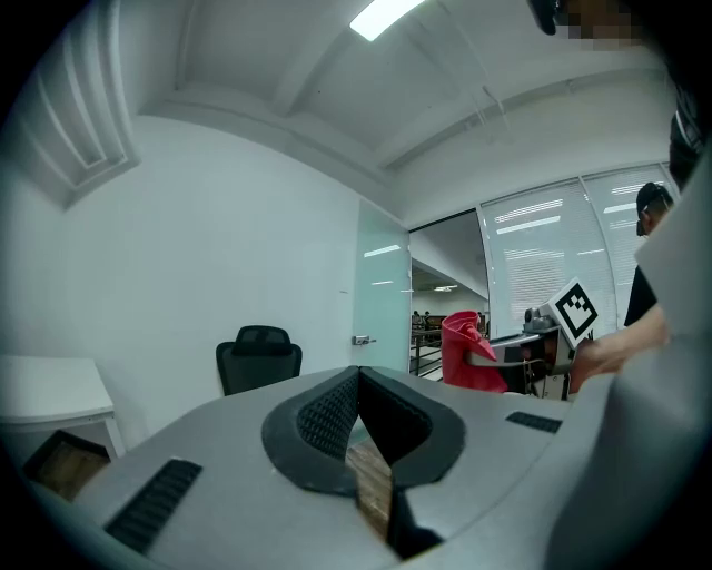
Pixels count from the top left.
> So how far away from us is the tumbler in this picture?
I don't see a tumbler.
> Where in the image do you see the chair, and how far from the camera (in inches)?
(257, 359), 34.7 inches
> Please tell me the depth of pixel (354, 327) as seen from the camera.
57.1 inches
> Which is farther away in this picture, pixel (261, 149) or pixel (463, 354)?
Pixel (261, 149)
